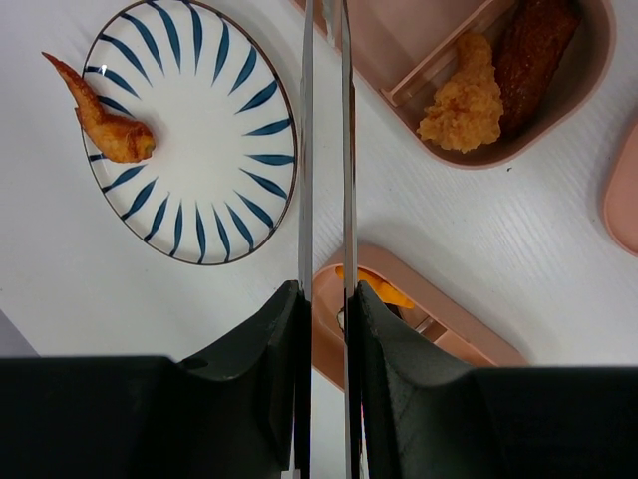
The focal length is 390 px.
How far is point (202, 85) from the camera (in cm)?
29.1
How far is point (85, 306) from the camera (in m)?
0.448
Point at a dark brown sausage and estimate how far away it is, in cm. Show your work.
Position in the image: (532, 45)
Opposite edges: (496, 47), (553, 75)
Size in pixels = sqrt((553 - 496)^2 + (75 - 47)^2) = 64 px
True size ≈ 3.3 cm
Depth = focal length * true size / size in pixels = 390 * 3.3 / 64 = 20.1 cm
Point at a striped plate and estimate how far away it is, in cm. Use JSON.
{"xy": [171, 64], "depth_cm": 29.2}
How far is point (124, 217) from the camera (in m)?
0.353
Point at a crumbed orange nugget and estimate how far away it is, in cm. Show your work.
Position in the image: (462, 120)
Opposite edges: (445, 84), (503, 109)
Size in pixels = sqrt((503 - 445)^2 + (109 - 84)^2) = 63 px
True size ≈ 3.2 cm
Depth = focal length * true size / size in pixels = 390 * 3.2 / 63 = 19.8 cm
